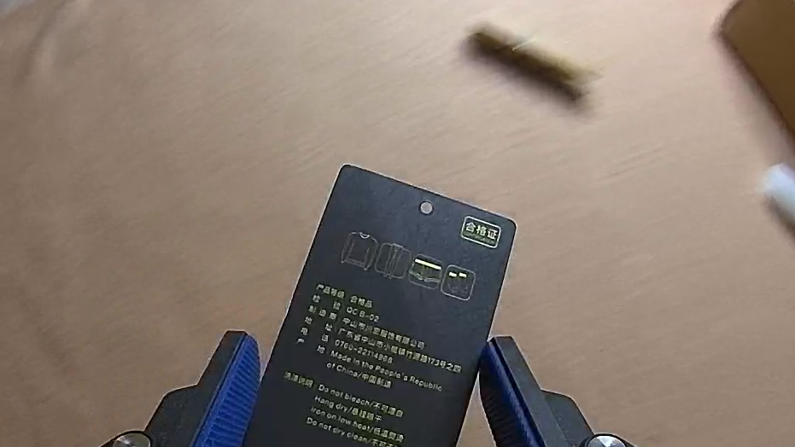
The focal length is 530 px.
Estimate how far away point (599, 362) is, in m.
0.176
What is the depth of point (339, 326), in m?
0.120
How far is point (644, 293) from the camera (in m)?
0.190
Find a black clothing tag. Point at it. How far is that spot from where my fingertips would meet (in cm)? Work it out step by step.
Where the fingertips would meet: pixel (367, 341), depth: about 13.1 cm
Black clothing tag: pixel (392, 333), depth: about 11.9 cm
Ahead = object depth - fingertip depth = 11.9 - 13.1 = -1.2 cm
Right of the fingertips: about 0.6 cm
Down from the fingertips: about -0.5 cm
Distance = sqrt(ahead^2 + right^2 + down^2) = sqrt((-1.2)^2 + 0.6^2 + (-0.5)^2) = 1.4 cm
